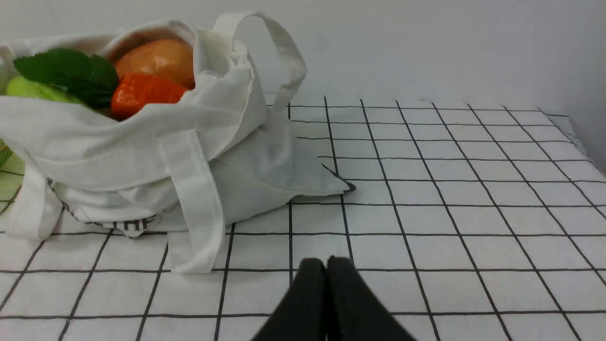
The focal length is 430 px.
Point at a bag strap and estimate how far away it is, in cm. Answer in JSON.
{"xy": [194, 250], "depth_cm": 31.4}
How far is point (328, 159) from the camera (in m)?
0.47
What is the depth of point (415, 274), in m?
0.35
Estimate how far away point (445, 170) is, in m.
0.47
